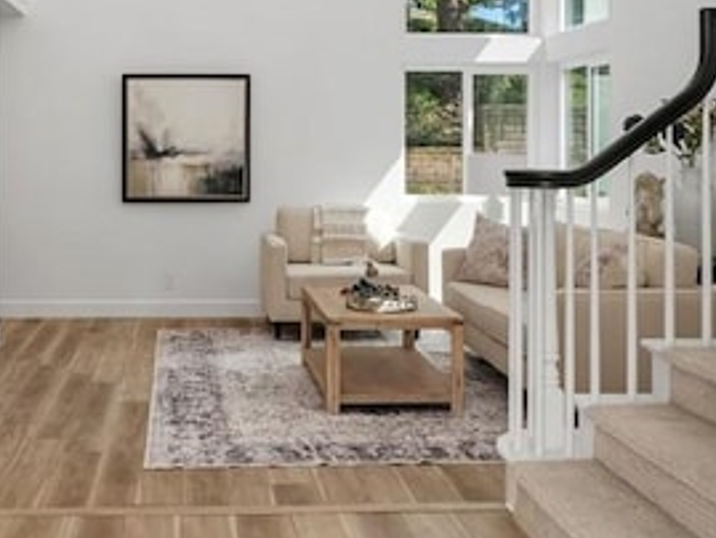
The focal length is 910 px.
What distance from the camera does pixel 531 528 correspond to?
3.16 m

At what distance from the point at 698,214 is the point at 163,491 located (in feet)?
11.3

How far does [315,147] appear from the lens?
7232mm

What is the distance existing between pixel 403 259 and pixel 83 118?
106 inches

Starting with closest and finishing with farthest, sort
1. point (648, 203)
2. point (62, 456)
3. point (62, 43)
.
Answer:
point (62, 456)
point (648, 203)
point (62, 43)

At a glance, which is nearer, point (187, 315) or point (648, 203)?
point (648, 203)

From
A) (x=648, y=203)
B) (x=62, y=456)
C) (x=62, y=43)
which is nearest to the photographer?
(x=62, y=456)

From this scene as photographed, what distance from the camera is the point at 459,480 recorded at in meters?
3.75

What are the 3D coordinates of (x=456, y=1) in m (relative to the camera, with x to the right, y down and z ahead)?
(0.78, -2.16, 7.38)

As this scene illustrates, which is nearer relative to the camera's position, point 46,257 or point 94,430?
point 94,430

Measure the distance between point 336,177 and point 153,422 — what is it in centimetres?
337

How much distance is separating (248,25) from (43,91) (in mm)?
1704

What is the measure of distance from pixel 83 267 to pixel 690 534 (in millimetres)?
5296

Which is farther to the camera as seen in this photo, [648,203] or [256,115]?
[256,115]

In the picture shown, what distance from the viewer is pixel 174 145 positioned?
6995 mm

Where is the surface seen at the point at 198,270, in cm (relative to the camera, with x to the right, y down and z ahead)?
(-128, 1, 720)

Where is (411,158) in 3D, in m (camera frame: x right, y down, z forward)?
(0.40, -0.89, 7.40)

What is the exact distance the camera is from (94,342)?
20.2ft

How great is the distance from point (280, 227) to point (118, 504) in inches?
153

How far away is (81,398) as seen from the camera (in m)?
4.75

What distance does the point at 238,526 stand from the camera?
317 cm

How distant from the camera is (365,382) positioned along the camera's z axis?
4.81 metres

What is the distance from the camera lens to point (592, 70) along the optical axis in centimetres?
689
